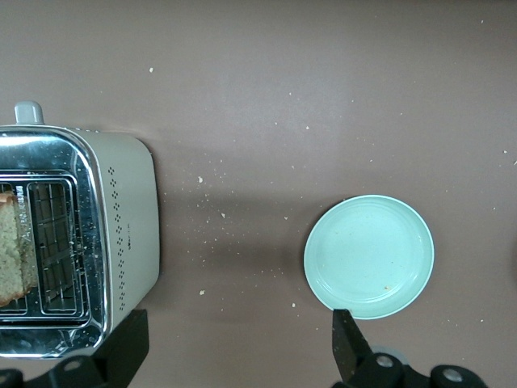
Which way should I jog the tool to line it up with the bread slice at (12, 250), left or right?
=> left
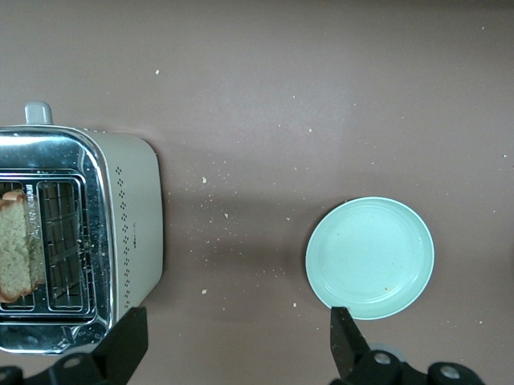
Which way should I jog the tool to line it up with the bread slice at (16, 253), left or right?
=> left
